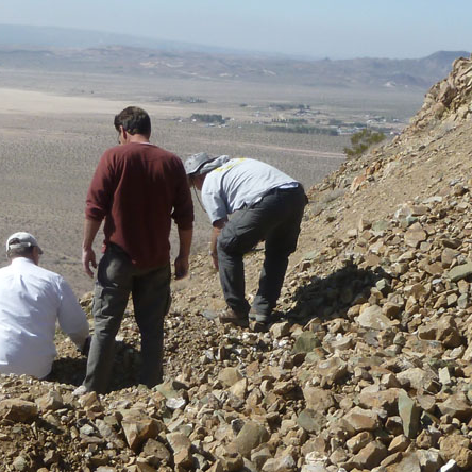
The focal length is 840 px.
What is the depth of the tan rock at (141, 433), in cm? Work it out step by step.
Edge pixels: (136, 410), (136, 451)
Real span ≈ 17.8 cm
Span in the image = 451 - 410 = 41 px
Depth = focal length * real span / span in the image = 840 * 17.8 / 41 = 364.7 cm
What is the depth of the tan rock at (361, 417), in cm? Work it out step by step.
Edge pixels: (343, 419), (379, 419)
Real span ≈ 14.4 cm
Span in the image = 379 - 343 = 36 px
Depth = focal length * real span / span in the image = 840 * 14.4 / 36 = 336.0 cm
